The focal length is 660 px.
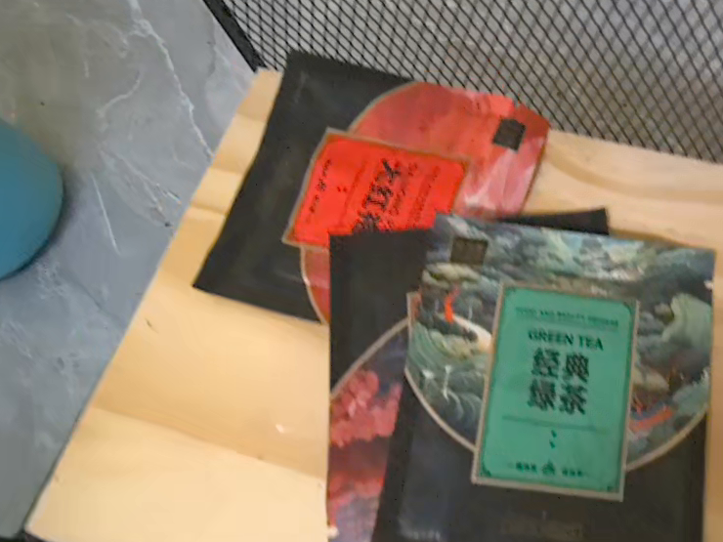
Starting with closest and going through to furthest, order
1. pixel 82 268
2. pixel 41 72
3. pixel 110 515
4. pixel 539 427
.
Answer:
pixel 539 427 < pixel 110 515 < pixel 82 268 < pixel 41 72

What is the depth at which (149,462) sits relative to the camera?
0.689 ft

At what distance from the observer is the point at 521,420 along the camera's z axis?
0.17 metres

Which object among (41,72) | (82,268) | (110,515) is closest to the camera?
(110,515)

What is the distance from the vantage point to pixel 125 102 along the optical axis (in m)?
0.54

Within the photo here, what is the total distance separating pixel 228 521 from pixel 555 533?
0.09m

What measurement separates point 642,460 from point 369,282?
0.09 metres

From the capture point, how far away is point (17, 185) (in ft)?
1.59

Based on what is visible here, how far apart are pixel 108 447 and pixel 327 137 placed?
0.344ft

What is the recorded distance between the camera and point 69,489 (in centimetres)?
21.6

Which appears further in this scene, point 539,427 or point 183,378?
point 183,378

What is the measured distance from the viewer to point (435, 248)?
0.19m

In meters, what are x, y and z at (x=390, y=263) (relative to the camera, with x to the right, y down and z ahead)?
(0.010, -0.002, 0.199)

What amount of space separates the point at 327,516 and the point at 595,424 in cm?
7.3

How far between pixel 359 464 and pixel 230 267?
0.07m

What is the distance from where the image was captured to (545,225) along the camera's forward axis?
0.625 feet

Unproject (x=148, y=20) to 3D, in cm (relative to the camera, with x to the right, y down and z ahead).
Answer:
(-13.0, -15.4, 56.1)

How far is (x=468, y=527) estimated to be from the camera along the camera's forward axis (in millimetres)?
158

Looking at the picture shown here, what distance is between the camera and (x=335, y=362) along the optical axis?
19.4cm

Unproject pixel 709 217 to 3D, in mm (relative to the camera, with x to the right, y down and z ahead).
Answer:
(97, -16, 172)

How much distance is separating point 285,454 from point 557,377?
0.08 metres

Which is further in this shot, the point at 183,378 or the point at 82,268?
the point at 82,268

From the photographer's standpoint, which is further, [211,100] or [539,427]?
[211,100]
